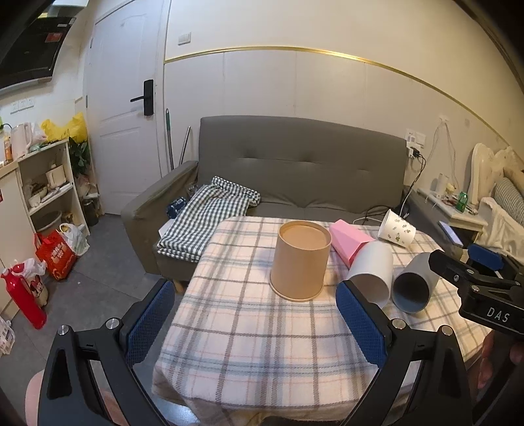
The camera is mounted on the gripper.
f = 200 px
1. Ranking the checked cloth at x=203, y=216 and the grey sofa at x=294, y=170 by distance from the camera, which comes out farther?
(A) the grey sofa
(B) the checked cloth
(A)
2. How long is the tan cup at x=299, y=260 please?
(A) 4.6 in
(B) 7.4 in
(A)
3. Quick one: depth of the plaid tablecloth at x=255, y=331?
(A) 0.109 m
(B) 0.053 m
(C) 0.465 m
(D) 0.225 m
(D)
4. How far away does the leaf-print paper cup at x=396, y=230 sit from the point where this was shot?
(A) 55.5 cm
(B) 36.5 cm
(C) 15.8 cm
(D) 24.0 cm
(B)
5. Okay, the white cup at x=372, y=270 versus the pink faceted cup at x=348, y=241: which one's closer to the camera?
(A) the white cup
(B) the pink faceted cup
(A)
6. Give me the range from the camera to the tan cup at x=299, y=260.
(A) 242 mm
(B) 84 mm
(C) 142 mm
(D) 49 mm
(A)
